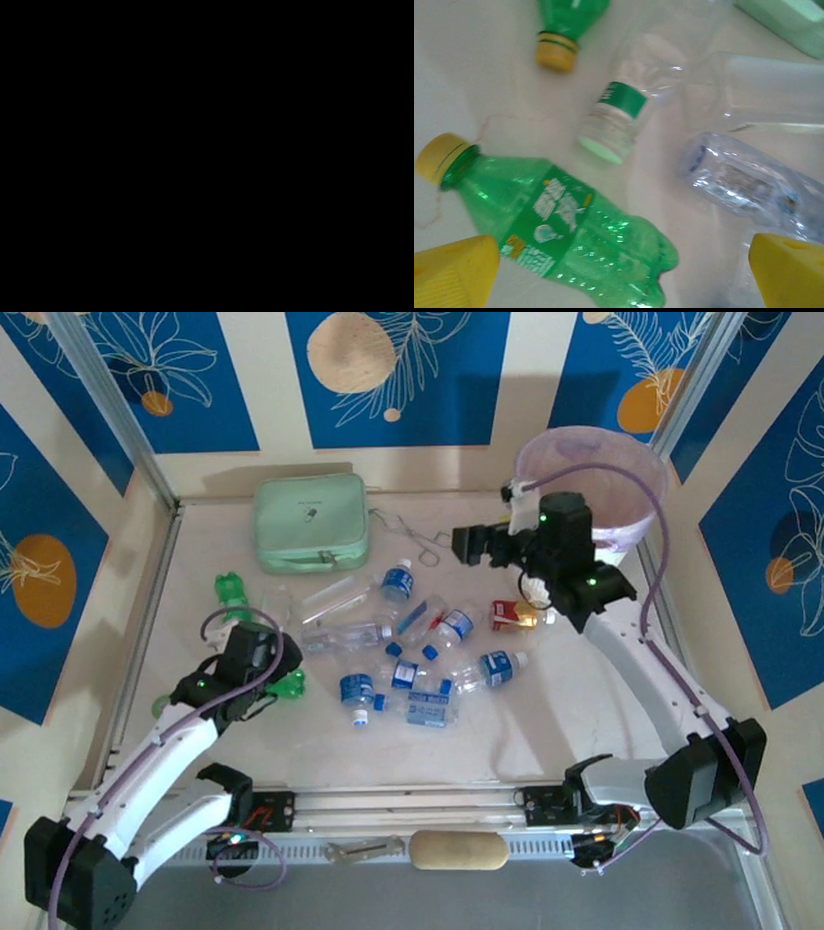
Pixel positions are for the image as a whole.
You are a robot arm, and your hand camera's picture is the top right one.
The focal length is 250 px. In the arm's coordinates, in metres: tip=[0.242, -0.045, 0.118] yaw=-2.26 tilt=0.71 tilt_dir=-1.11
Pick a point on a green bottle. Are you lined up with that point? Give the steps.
Green bottle: pixel (562, 232)
Where the gripper would land if lowered vertically: (595, 234)
Offset right in the image ~ -0.018 m
Offset up in the image ~ 0.002 m
Image right, in the arm's axes = (cos(yaw), sin(yaw)) = (cos(-2.26), sin(-2.26)) = (-0.636, -0.772)
Image up, in the arm's axes = (-sin(yaw), cos(yaw)) = (0.772, -0.636)
Move = offset right * image right + offset up * image up = -0.018 * (-0.636, -0.772) + 0.002 * (0.772, -0.636) = (0.013, 0.013) m
Goal = tip + move = (0.242, -0.045) + (0.013, 0.013) = (0.255, -0.032) m
Length of the move = sqrt(0.013**2 + 0.013**2) = 0.018 m
Lined up (within 0.02 m)? 0.018 < 0.02, so yes
